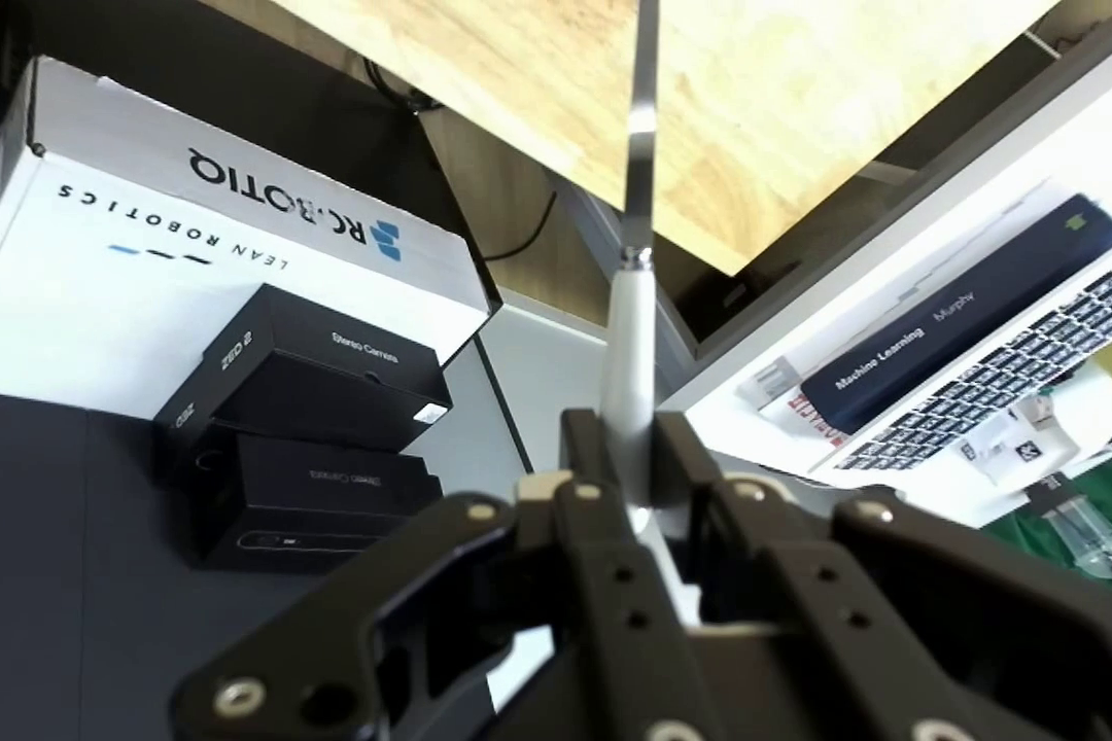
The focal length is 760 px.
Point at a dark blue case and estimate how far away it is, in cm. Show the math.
Position in the image: (853, 389)
Edges: (945, 286), (983, 338)
Size in the image = √((983 - 945)² + (338 - 286)²) = 64 px
Actual size ≈ 4.8 cm
Distance from the camera = focal length × actual size / size in the image = 760 × 4.8 / 64 = 57.0 cm
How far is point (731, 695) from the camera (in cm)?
8.6
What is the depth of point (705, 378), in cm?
67.8
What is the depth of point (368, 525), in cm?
70.4
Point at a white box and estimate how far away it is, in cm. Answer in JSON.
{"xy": [139, 214], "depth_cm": 54.6}
